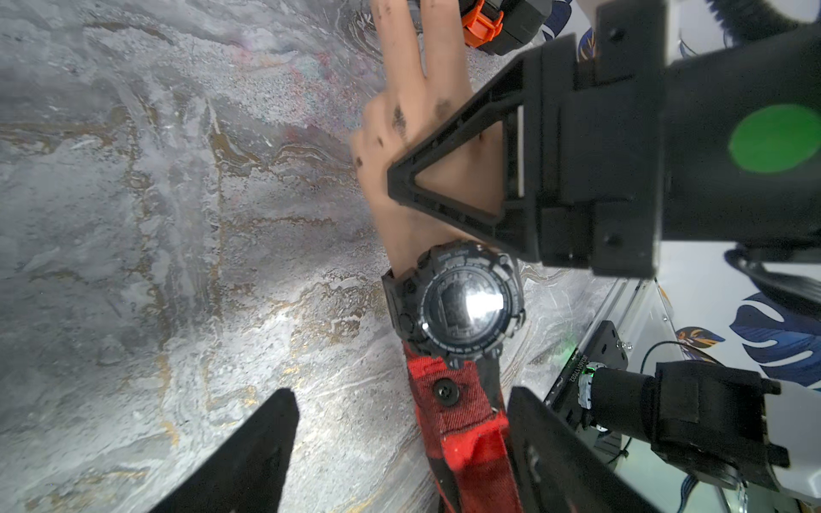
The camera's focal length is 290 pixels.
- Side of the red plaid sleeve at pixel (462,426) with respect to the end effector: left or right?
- Right, no doubt.
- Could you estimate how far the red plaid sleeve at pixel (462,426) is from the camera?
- Close to 5.6 in.
